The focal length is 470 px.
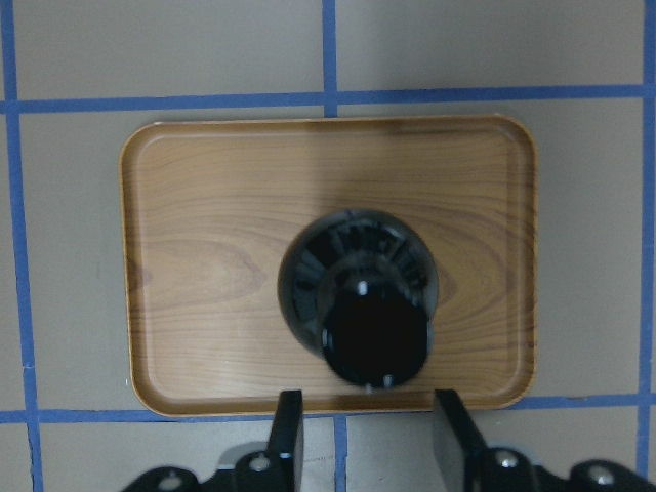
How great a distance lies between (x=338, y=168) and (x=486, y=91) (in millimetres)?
126

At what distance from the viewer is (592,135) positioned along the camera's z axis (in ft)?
1.189

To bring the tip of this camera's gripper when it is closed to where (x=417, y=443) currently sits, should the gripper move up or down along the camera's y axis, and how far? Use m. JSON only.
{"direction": "down", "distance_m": 0.100}

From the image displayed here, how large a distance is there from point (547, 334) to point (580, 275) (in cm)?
5.3

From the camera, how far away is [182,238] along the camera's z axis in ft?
1.199

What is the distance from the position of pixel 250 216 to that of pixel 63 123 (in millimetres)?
159

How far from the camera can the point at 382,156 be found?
0.362 meters

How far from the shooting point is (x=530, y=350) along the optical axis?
14.52 inches

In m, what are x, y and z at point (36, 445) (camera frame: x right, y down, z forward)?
(-0.238, 0.161, 0.379)

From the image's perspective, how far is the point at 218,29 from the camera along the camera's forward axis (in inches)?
14.02

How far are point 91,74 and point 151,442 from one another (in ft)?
0.953

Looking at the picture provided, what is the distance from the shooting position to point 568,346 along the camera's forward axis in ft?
1.225

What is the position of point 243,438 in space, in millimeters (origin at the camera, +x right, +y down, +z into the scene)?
(-71, 154, 378)

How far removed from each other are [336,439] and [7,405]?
264mm

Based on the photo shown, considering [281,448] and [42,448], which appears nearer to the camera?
[281,448]

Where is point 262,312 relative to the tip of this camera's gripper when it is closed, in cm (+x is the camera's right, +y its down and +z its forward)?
(-6.6, -0.6, 20.9)

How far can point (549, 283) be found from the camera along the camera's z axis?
37.0cm

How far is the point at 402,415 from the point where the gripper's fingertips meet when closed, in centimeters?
23.4

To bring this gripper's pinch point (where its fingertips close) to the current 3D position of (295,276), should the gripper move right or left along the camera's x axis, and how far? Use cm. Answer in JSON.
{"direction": "left", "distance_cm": 2.8}

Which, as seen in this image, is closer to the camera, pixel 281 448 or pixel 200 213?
pixel 281 448

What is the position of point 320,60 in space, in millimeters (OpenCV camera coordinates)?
(-9, -139, 358)

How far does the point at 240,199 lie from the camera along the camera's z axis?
14.31 inches

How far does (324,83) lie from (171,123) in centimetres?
11.9

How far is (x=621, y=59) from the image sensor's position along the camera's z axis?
0.359m
